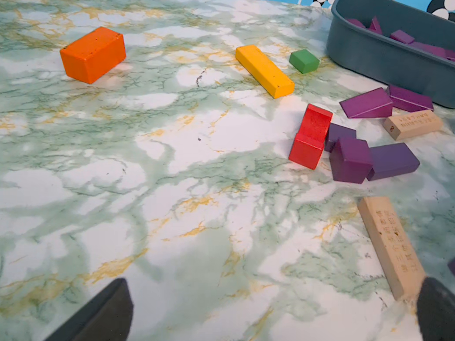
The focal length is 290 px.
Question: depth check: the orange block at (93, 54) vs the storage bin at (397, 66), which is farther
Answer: Looks like the storage bin.

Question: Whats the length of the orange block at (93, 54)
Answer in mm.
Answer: 67mm or so.

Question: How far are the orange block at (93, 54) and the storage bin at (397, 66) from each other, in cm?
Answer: 36.9cm or so.

